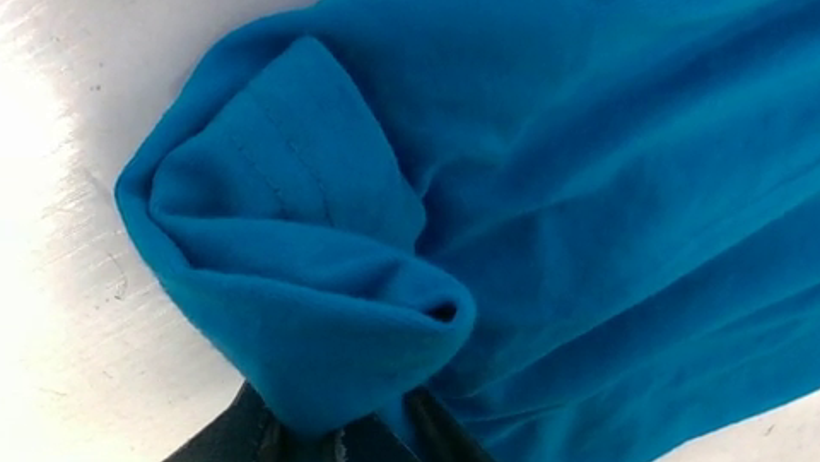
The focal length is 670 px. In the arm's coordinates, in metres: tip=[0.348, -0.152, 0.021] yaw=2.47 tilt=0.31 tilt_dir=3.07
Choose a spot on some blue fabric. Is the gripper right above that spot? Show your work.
Blue fabric: pixel (557, 175)
Where the gripper would land: (310, 348)
Error right in the picture: about 0.048 m
Error up in the picture: about 0.044 m
Picture right, in the arm's axes = (cos(yaw), sin(yaw)) = (cos(2.47), sin(2.47)) = (-0.783, 0.622)
Picture up, in the arm's axes = (-sin(yaw), cos(yaw)) = (-0.622, -0.783)
Move = error right * picture right + error up * picture up = 0.048 * (-0.783, 0.622) + 0.044 * (-0.622, -0.783) = (-0.065, -0.005) m
New position = tip + move = (0.348, -0.152) + (-0.065, -0.005) = (0.283, -0.157) m
Distance to move = sqrt((-0.065)^2 + (-0.005)^2) = 0.065 m
Lined up (within 0.02 m)? 0.065 >= 0.02, so no
